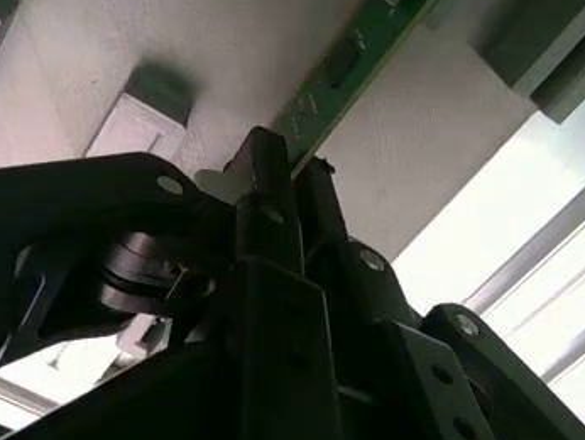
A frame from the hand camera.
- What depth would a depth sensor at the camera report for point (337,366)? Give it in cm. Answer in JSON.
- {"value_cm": 11}
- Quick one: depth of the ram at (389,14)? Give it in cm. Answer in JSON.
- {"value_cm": 14}
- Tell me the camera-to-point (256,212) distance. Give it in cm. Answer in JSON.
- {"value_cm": 12}
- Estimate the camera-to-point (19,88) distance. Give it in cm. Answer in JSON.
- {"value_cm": 16}
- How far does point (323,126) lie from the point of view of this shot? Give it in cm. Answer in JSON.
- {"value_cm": 15}
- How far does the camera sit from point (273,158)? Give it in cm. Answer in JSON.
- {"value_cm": 14}
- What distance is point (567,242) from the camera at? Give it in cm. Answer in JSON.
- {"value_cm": 21}
